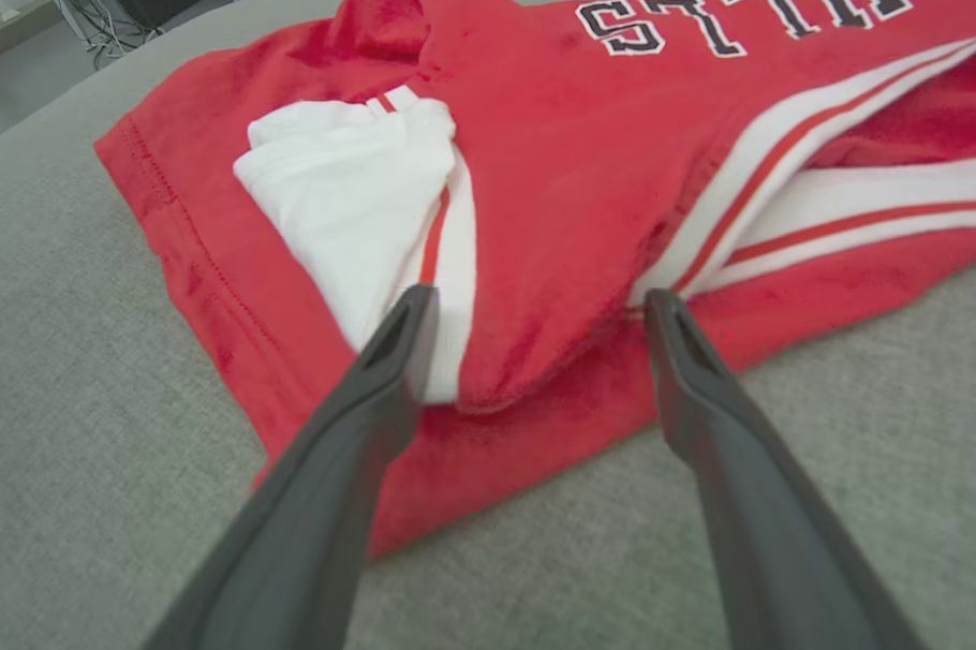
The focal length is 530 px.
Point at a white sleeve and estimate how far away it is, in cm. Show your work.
Position in the image: (345, 182)
Opposite edges: (288, 247), (453, 136)
Apparent size = √((453 − 288)² + (247 − 136)²) = 199 px
Actual size ≈ 6.2 cm
Distance = focal length × actual size ÷ apparent size = 530 × 6.2 ÷ 199 = 16.5 cm
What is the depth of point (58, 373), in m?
0.165
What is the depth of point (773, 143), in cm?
12.7
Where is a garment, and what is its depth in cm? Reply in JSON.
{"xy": [614, 129], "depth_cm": 16.2}
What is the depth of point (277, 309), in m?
0.156
